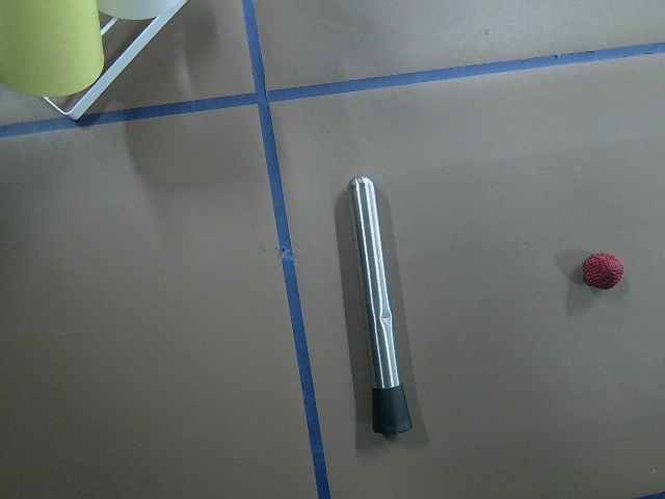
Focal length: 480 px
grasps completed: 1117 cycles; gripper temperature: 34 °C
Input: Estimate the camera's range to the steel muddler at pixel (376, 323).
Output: 39.1 cm
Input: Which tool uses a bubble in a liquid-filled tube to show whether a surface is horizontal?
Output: A spirit level
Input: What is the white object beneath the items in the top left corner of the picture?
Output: A wire rack
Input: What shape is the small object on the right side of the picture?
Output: Round, like a ball
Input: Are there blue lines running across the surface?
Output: Yes
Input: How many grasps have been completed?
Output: 1117 cycles
